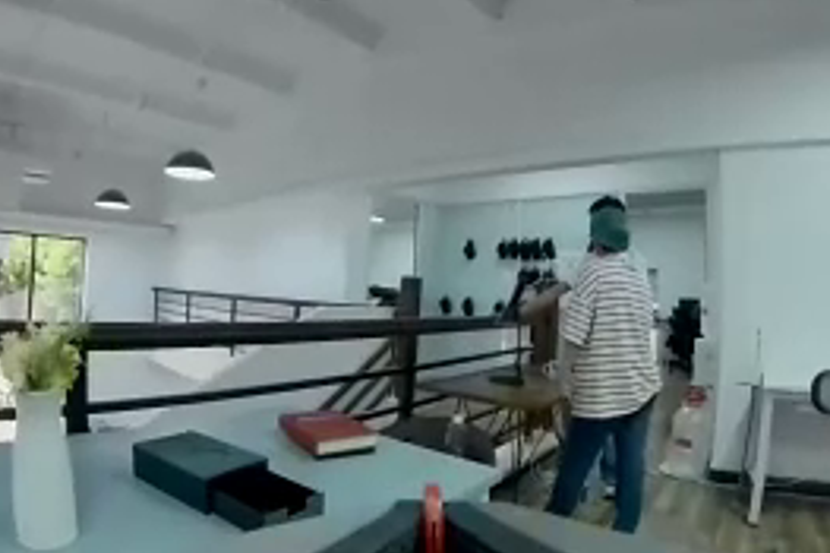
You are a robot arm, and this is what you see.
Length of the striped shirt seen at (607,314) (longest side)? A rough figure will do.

It measures roughly 0.7 meters.

